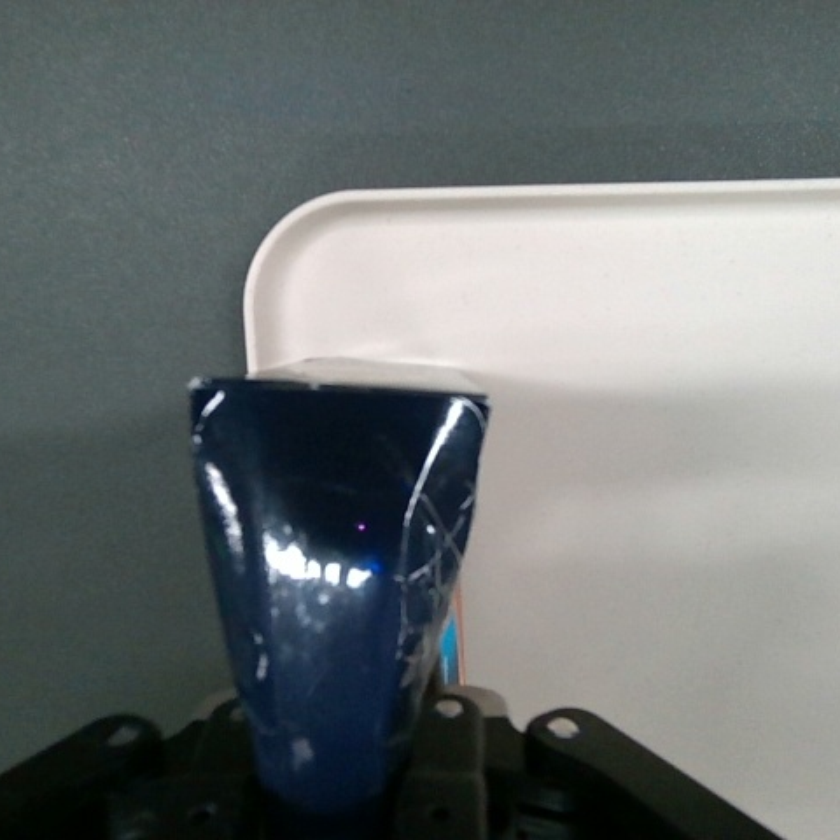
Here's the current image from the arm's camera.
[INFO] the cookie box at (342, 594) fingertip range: 0.078 m.
